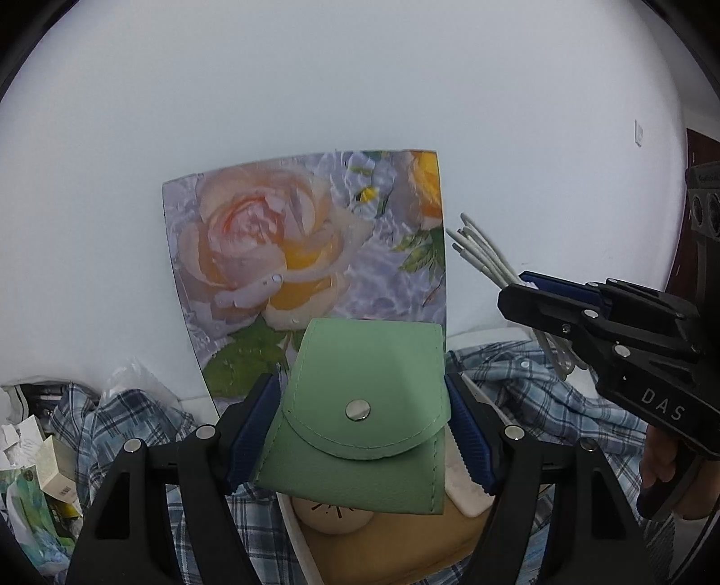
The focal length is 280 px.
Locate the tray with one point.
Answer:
(405, 552)

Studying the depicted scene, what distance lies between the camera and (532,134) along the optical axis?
12.85 inches

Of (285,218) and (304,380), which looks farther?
(285,218)

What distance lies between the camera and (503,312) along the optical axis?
12.6cm

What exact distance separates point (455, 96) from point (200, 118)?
11.91 inches

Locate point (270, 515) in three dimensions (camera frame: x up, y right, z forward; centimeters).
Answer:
(-21.2, -9.0, 20.6)

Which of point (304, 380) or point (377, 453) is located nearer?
point (377, 453)

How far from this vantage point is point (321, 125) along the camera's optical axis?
0.245 m

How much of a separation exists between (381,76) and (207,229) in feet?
0.826

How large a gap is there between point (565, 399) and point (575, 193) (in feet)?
1.431

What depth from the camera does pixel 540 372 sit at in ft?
1.017

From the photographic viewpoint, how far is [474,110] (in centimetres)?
28.4

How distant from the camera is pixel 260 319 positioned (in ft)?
0.890

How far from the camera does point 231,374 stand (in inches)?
10.92

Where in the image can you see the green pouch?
[364,414]

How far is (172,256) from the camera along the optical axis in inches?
9.07

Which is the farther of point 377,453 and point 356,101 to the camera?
point 356,101

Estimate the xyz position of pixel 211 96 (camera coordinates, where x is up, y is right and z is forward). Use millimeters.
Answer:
(209, -149, 189)

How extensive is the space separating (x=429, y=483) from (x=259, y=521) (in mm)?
231
